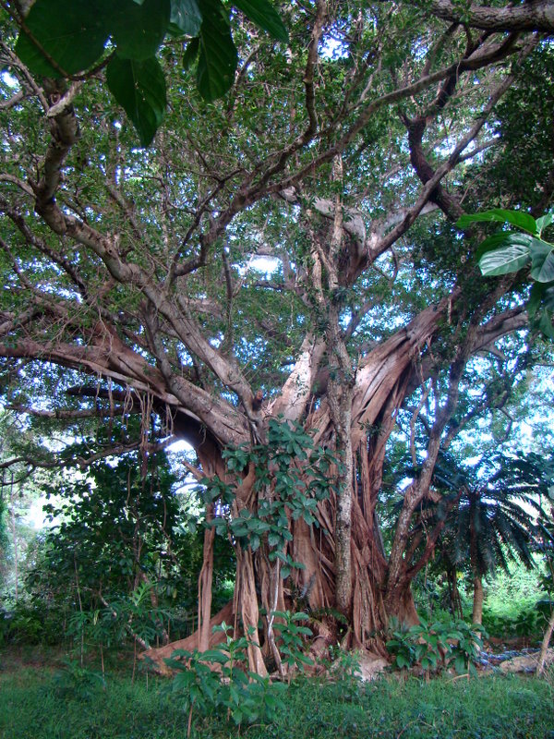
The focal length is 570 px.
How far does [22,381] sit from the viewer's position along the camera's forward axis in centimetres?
720

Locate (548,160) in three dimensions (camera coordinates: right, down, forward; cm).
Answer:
(301, -232, 636)

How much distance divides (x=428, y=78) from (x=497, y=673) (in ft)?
17.3

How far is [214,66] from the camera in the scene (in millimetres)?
1194

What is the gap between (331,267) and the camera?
6340mm

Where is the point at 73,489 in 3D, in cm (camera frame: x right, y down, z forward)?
(-250, 147, 704)

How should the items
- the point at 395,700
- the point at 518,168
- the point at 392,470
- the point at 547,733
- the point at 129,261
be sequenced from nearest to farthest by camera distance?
1. the point at 547,733
2. the point at 395,700
3. the point at 129,261
4. the point at 518,168
5. the point at 392,470

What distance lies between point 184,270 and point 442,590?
20.3ft

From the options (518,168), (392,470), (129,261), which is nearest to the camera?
(129,261)

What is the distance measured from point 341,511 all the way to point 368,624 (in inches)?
49.2

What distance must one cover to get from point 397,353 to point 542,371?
19.1 ft

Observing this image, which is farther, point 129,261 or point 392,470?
point 392,470

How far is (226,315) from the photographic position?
6562 mm

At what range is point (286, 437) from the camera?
5273mm

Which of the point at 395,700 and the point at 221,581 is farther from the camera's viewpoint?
the point at 221,581

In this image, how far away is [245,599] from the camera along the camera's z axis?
5.28 m

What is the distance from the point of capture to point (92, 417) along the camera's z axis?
23.7ft

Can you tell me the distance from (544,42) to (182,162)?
4053 millimetres

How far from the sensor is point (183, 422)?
22.6 feet

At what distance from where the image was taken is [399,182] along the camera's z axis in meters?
8.66

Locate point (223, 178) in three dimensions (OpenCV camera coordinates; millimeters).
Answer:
(-416, -1495, 4504)

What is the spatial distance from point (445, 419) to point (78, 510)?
4.50 meters

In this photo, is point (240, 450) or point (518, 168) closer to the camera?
point (240, 450)
